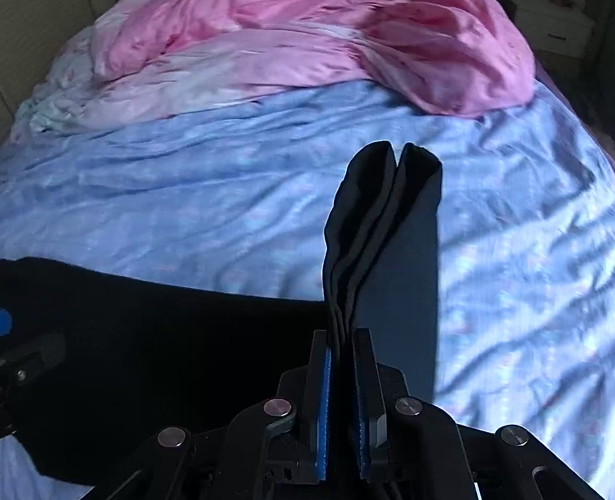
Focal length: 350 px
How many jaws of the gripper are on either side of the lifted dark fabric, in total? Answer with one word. Two
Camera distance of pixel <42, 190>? Looks like 20.5 in.
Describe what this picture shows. A black two-jawed gripper is holding up part of a dark piece of fabric over a bed with a blue sheet and bunched-up pink bedding.
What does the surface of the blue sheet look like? It is wrinkled, with a faint pattern of pale and pinkish marks.
